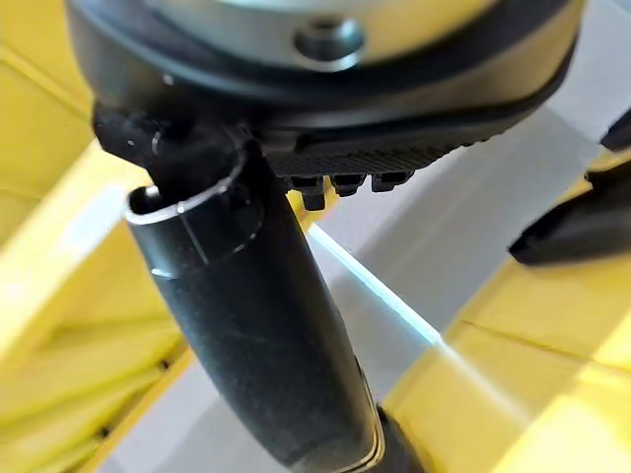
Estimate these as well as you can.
Q1. Let me know the depth of the surface at (121, 102). Reply in plain English.
A1. Its depth is about 5.1 cm.

Q2. From the camera, how far is the surface at (419, 147)? Reply in plain English.
A2. Its depth is about 6.2 cm.

Q3. distance camera the surface at (317, 141)
Reply in plain English.
A3. Its depth is about 6.0 cm.

Q4. How far off is the surface at (301, 353) from whoever took this picture? Reply in plain English.
A4. Maybe 6.7 cm.

Q5. In terms of distance from the camera, does the surface at (310, 288) exceed the surface at (475, 47)?
A5. yes

Q6. How far away from the viewer does the surface at (332, 128) sit? Reply in plain English.
A6. That's 5.8 cm.

